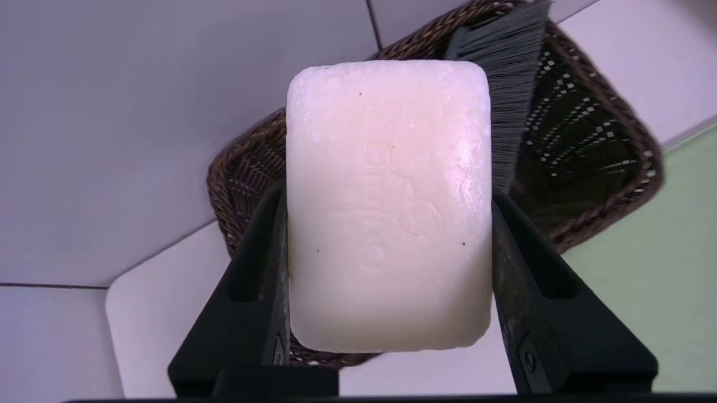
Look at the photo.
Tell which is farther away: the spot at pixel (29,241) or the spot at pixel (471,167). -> The spot at pixel (29,241)
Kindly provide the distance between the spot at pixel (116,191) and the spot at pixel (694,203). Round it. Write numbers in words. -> Fifty centimetres
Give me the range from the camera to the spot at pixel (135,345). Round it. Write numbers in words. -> Forty centimetres
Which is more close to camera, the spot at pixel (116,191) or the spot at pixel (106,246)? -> The spot at pixel (116,191)
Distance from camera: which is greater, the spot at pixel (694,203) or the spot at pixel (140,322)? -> The spot at pixel (140,322)
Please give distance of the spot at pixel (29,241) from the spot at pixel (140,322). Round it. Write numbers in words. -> Fourteen centimetres
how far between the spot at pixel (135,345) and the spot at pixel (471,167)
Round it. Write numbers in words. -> Forty-four centimetres
